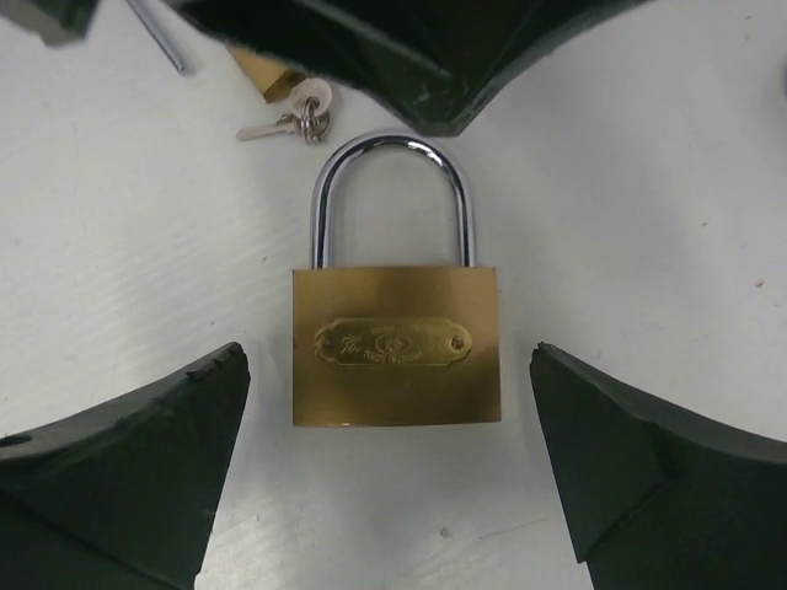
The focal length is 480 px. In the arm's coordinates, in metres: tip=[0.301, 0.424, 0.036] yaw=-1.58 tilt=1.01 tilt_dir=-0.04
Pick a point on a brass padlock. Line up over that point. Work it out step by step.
Brass padlock: at (396, 346)
Going straight down, the gripper lands at: (390, 355)
Error right in the image ≈ 0.002 m
Error up in the image ≈ 0.003 m
Image right, in the arm's axes = (cos(yaw), sin(yaw)) = (cos(-1.58), sin(-1.58)) = (-0.009, -1.000)
Image up, in the arm's axes = (-sin(yaw), cos(yaw)) = (1.000, -0.009)
Move = error right × image right + error up × image up = 0.002 × (-0.009, -1.000) + 0.003 × (1.000, -0.009) = (0.003, -0.002) m
Goal = tip + move = (0.301, 0.424) + (0.003, -0.002) = (0.304, 0.422) m
Length of the move = √(0.003² + (-0.002)²) = 0.004 m
Already lined up (within 0.02 m)? 0.004 < 0.02, so yes
